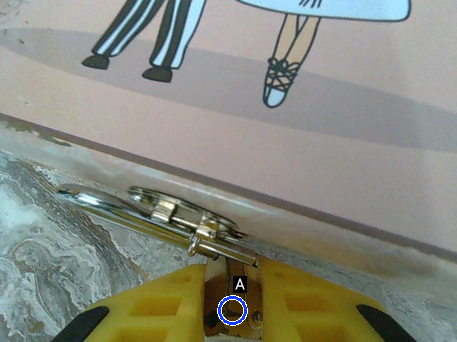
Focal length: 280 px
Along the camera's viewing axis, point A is 8 cm out.
